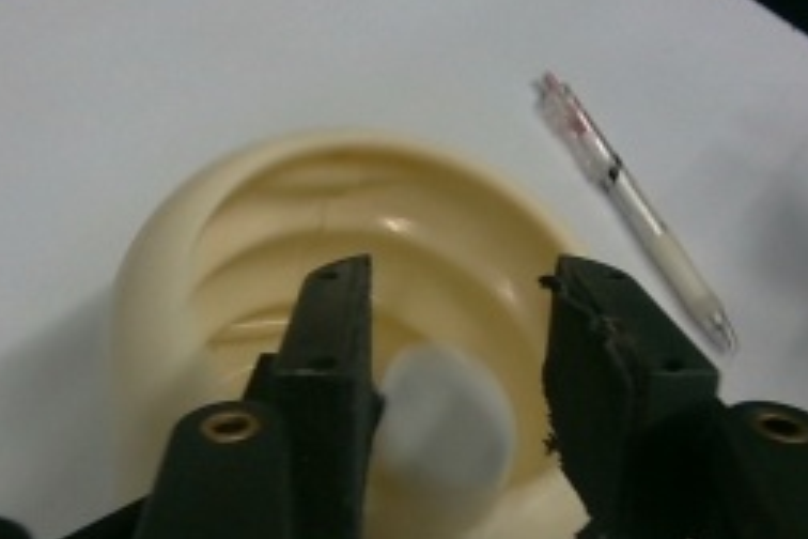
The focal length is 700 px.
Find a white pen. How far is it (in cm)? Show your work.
Position in the image: (597, 158)
Edge pixels: (543, 85), (735, 346)
Span in the image = sqrt((735 - 543)^2 + (346 - 85)^2) = 324 px
Actual span ≈ 14.1 cm
Depth = focal length * actual span / span in the image = 700 * 14.1 / 324 = 30.5 cm
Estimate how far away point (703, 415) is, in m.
0.075
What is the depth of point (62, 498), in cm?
18.6
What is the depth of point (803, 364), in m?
0.282
